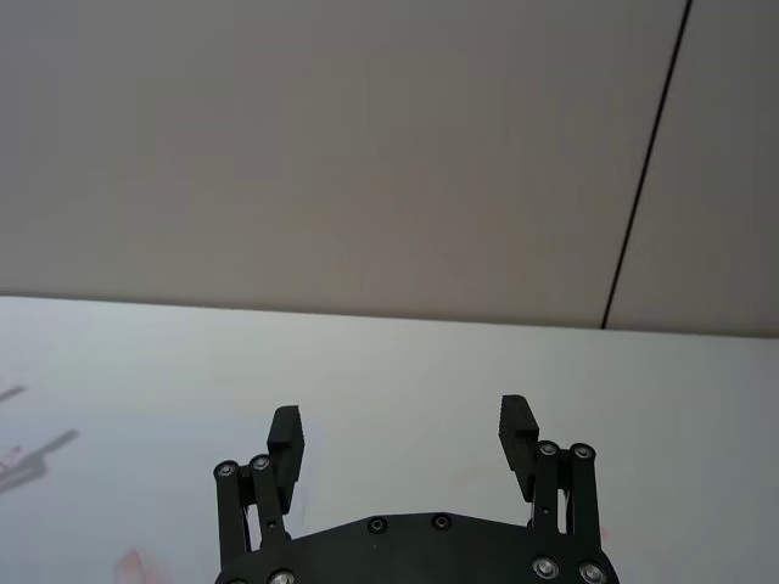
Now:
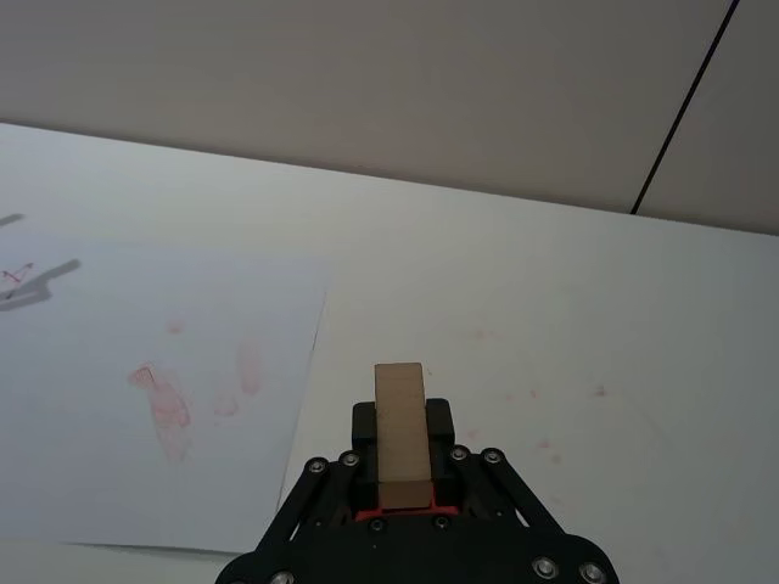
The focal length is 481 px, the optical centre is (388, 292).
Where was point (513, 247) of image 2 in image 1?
[494, 375]
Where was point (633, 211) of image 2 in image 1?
[603, 325]
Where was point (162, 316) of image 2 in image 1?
[158, 482]
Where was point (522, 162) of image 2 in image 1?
[493, 292]
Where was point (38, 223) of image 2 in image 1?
[38, 395]
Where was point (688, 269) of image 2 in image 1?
[663, 379]
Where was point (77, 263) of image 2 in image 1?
[74, 433]
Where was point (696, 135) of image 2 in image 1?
[644, 256]
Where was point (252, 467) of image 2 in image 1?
out of view
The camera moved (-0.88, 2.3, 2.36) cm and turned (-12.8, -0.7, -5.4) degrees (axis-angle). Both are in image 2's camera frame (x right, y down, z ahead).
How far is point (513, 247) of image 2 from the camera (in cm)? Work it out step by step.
In image 1: (494, 375)
Lens distortion: small
With the camera's turn undone = (494, 375) rotated by (12.8, 0.7, 5.4) degrees = (495, 277)
Parallax in y = 277 - 247 = 30 px
Pixels from centre = 277 - 292 = -15 px
Depth = (focal length * move down - pixels from centre * move ahead) / parallax = (481 * 2.3 - (-15) * 2.36) / 30 = (1106.3 - (-35.4)) / 30 = 1141.7 / 30 = 38.1 cm
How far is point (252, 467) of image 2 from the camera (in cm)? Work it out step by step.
In image 1: out of view, so can't triangulate
Depth by eye ~ 25.3 cm
